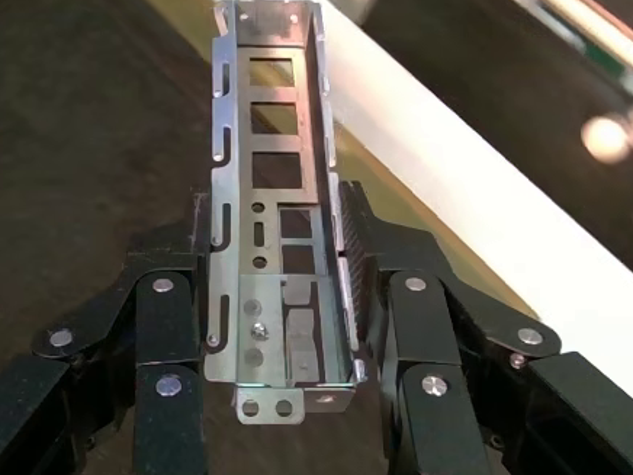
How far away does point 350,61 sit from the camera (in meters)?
0.50

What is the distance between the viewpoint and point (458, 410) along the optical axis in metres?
0.10

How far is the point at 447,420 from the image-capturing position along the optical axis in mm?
94

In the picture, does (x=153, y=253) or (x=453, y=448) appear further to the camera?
(x=153, y=253)

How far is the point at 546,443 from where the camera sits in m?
0.10

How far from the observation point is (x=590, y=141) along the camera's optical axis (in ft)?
4.10

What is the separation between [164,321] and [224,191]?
0.06 metres

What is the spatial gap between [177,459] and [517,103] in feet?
4.01

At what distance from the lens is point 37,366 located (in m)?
0.10

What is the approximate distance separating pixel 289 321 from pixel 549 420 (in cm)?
6.1

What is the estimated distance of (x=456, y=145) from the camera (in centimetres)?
49.3

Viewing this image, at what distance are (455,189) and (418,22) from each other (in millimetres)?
832

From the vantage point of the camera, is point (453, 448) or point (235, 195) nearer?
point (453, 448)

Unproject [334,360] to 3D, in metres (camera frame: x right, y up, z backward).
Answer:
(0.004, -0.027, -0.144)

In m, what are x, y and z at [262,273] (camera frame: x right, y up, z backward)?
(-0.014, -0.009, -0.153)

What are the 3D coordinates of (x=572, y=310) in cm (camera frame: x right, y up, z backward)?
(17.3, -4.9, -45.8)

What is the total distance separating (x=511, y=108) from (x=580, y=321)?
0.82 meters

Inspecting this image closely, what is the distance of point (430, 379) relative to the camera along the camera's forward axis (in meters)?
0.10

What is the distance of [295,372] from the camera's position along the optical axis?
0.466 feet

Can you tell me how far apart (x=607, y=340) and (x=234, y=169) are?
0.38 m
